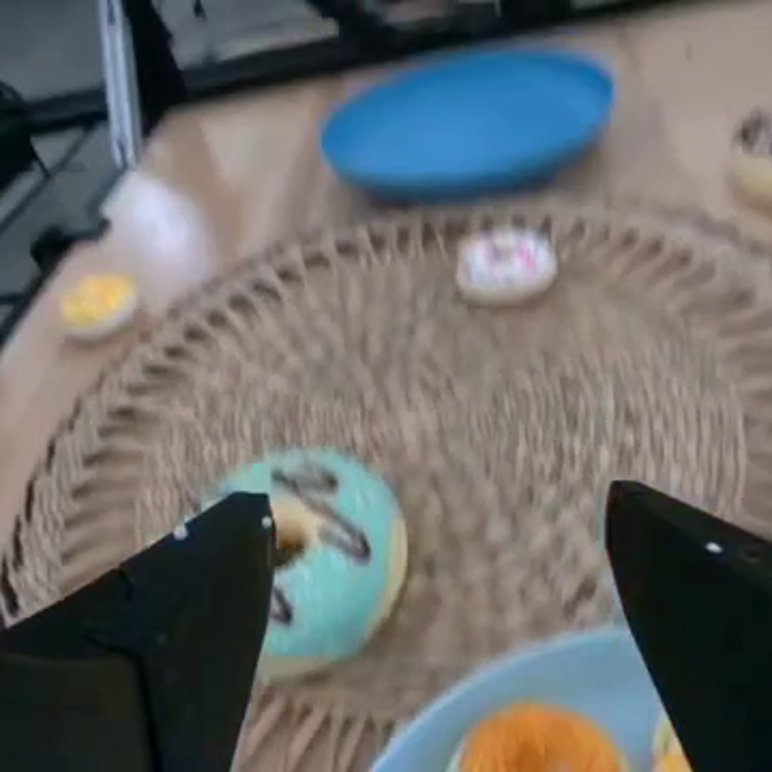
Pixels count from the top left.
To centre the small pale donut at (509, 266) in a zoomed-in view, which direction should the view window pan, left or right?
right
If the small pale donut at (509, 266) is the target, which direction of camera turn would correct the aim, left or right?
right
